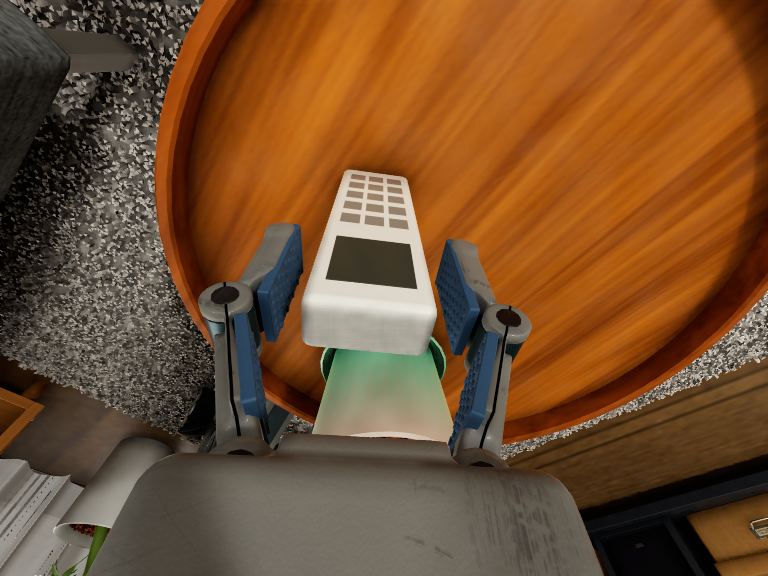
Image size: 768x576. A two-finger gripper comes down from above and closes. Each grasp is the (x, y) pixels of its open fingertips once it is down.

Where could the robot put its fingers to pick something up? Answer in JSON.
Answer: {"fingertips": [[289, 284], [452, 280]]}

